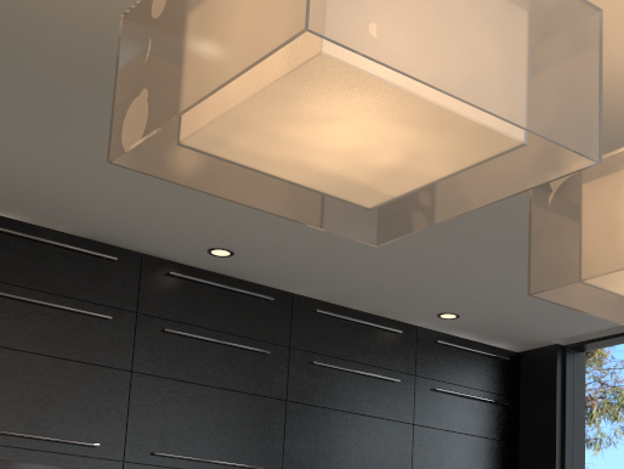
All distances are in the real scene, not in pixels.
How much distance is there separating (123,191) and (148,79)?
83.4 inches

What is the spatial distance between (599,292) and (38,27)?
150 centimetres

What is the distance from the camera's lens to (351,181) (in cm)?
183

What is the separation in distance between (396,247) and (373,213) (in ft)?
6.79

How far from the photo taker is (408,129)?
1631 millimetres

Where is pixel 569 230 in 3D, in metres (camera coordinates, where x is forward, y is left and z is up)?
(2.21, -0.53, 0.01)

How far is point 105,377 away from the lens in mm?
4114

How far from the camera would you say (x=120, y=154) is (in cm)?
173

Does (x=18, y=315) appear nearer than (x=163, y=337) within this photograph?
Yes

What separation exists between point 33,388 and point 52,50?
1495 mm

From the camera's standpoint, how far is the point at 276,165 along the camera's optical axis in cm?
179

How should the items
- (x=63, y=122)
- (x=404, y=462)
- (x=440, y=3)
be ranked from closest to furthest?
(x=440, y=3) → (x=63, y=122) → (x=404, y=462)

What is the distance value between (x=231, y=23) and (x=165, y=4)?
0.77ft

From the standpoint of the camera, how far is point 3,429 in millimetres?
3840

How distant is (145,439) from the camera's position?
4.14 m

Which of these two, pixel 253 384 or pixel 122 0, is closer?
pixel 122 0

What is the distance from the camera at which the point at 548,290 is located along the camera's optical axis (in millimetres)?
2293

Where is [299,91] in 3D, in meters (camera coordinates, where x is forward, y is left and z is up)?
(1.55, 0.02, 0.19)

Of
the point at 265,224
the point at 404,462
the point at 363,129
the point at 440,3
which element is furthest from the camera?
the point at 404,462

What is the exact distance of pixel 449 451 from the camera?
16.5 ft

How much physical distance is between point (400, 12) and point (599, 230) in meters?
0.88

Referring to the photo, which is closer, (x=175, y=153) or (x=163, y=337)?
(x=175, y=153)

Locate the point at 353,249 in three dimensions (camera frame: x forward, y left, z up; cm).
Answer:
(416, -16, -6)
